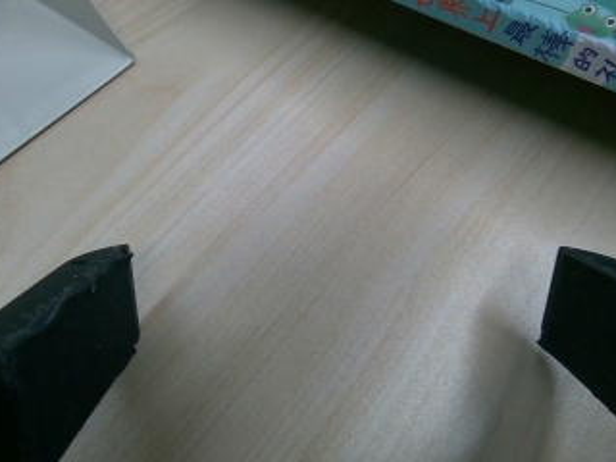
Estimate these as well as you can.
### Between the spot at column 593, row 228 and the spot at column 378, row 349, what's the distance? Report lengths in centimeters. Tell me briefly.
About 6.9 centimeters apart.

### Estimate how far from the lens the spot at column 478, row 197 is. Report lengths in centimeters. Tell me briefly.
About 11.6 centimeters.

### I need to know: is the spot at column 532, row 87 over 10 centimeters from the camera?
Yep.

